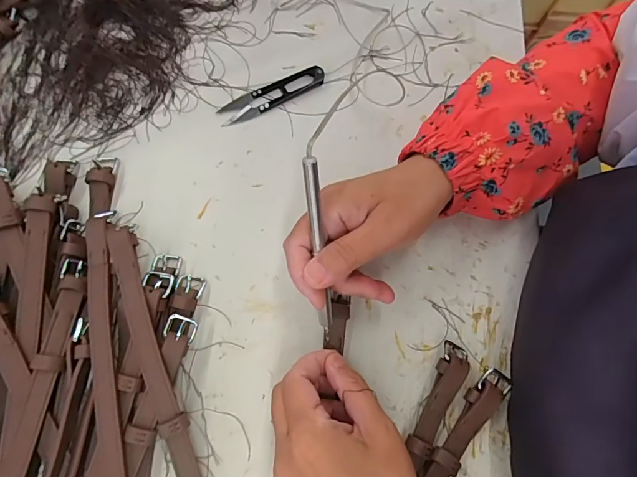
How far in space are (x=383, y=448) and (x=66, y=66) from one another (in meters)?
0.41

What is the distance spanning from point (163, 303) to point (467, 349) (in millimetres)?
231

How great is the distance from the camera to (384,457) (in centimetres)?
22.6

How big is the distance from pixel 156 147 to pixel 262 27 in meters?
0.16

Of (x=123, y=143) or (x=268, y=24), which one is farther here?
(x=268, y=24)

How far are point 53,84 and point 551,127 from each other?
0.42 meters

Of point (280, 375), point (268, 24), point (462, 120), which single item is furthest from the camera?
point (268, 24)

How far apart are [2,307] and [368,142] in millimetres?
309

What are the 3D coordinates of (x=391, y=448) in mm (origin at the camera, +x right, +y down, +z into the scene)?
(43, 123, 231)

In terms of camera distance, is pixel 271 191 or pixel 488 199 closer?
pixel 488 199

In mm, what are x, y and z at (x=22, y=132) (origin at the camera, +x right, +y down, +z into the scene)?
(-262, -93, 348)

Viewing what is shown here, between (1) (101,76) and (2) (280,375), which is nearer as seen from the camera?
(2) (280,375)

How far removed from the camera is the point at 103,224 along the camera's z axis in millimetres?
306

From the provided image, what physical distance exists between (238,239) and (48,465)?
20.2 cm

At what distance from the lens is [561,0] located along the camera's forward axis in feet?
2.92

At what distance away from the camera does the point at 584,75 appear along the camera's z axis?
291 millimetres

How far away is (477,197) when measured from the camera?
0.937 ft

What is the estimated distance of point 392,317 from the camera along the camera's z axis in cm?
31.0

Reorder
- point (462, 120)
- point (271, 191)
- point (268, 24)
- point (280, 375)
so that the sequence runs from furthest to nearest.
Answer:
1. point (268, 24)
2. point (271, 191)
3. point (280, 375)
4. point (462, 120)

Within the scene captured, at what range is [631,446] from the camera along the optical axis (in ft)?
0.61

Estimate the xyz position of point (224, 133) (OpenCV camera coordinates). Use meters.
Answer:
(-0.084, -0.094, 0.353)

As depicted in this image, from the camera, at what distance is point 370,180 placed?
258 millimetres

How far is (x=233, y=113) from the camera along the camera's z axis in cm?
35.7
